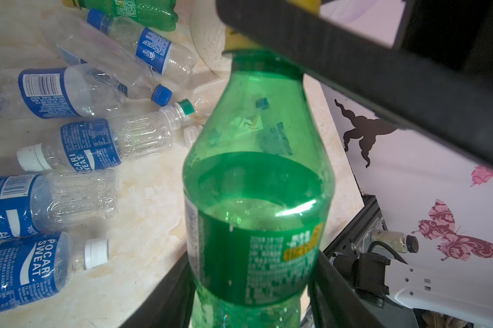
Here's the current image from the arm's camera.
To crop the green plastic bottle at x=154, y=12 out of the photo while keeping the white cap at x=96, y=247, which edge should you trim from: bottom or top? top
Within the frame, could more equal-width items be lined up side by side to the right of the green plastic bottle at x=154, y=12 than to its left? yes
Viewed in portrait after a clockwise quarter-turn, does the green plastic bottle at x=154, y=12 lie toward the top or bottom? top
